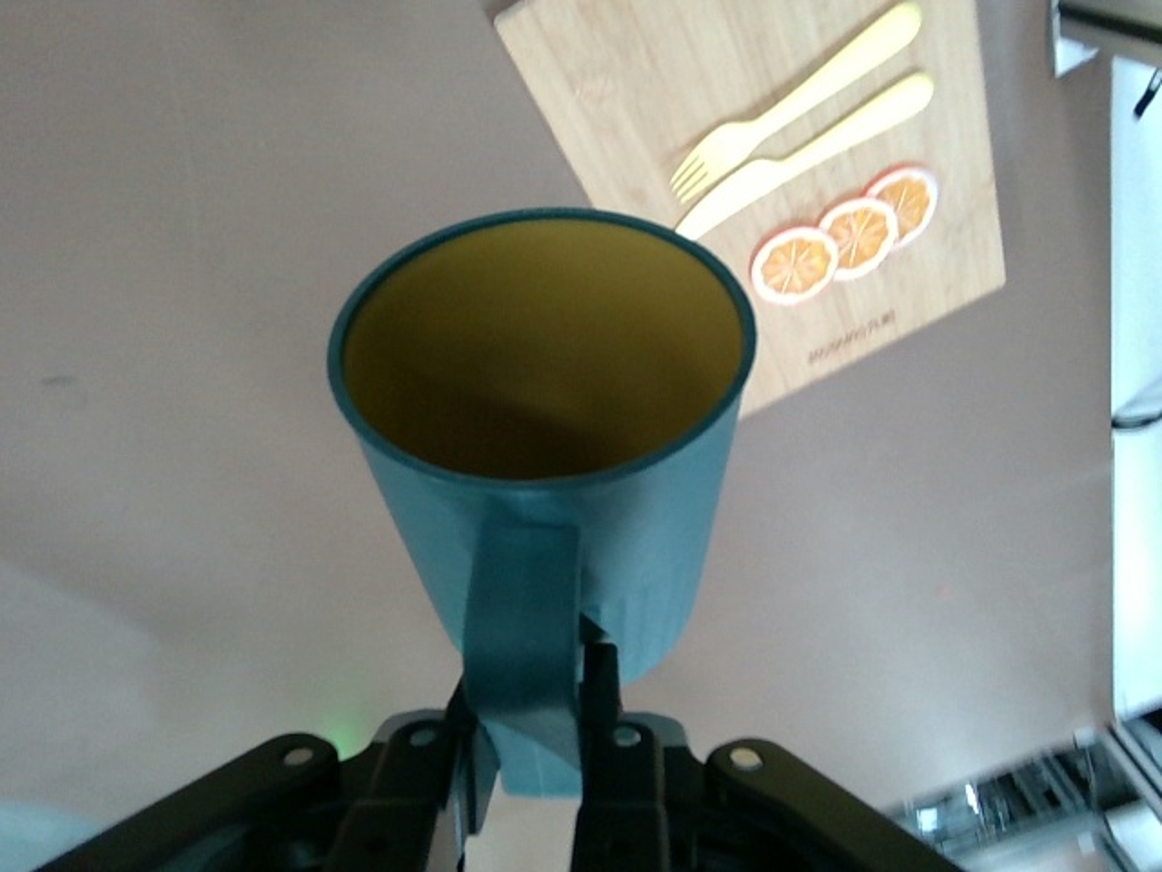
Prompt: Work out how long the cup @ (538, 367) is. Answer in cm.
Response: Along its longest axis, the cup @ (538, 367) measures 11.0 centimeters.

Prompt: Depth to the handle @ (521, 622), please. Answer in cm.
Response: The depth of the handle @ (521, 622) is 10.9 centimeters.

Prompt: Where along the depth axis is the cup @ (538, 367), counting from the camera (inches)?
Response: From where the picture was taken, the cup @ (538, 367) is about 7.3 inches away.

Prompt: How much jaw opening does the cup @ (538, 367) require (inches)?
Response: The cup @ (538, 367) has a width of 2.7 inches.

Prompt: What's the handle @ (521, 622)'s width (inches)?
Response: The handle @ (521, 622) has a width of 0.7 inches.

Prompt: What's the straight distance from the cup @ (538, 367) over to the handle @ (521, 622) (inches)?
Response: distance from the cup @ (538, 367) to the handle @ (521, 622) is roughly 3.5 inches

